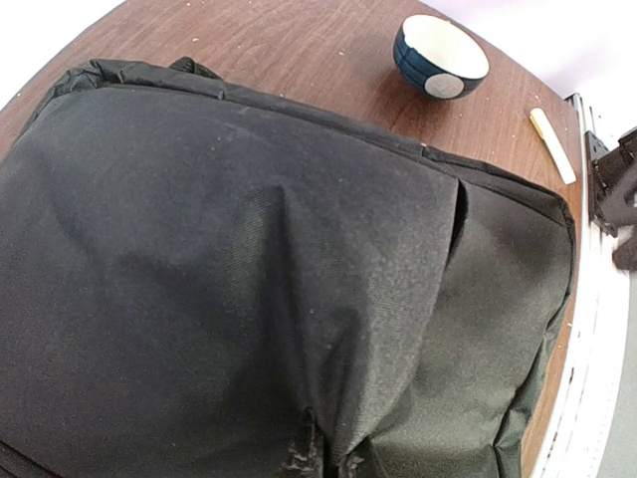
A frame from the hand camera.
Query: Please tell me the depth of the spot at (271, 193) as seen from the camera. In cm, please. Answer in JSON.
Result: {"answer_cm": 15.4}
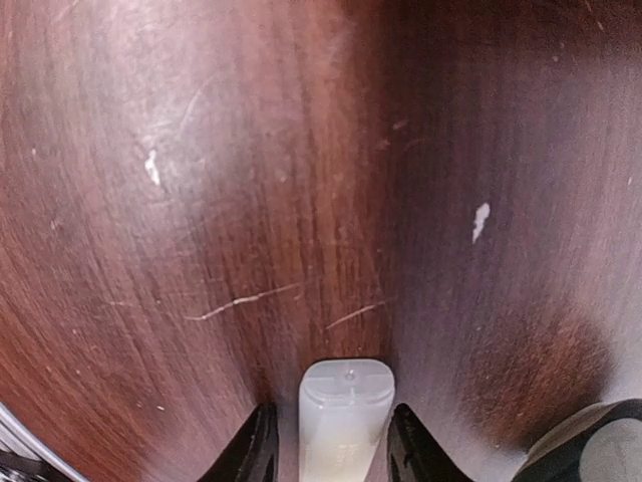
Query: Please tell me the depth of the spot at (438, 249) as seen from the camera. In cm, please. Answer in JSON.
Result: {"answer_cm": 6.9}
